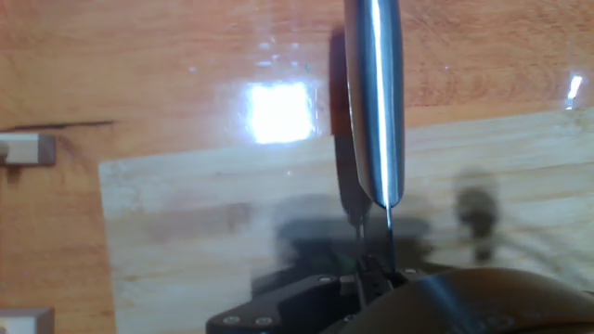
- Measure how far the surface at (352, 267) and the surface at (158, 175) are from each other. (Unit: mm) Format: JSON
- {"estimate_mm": 135}
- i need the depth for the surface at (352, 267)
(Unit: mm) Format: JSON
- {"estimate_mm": 267}
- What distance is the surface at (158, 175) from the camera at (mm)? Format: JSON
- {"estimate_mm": 263}
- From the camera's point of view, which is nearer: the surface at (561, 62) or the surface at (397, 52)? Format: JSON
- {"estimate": "surface at (397, 52)"}
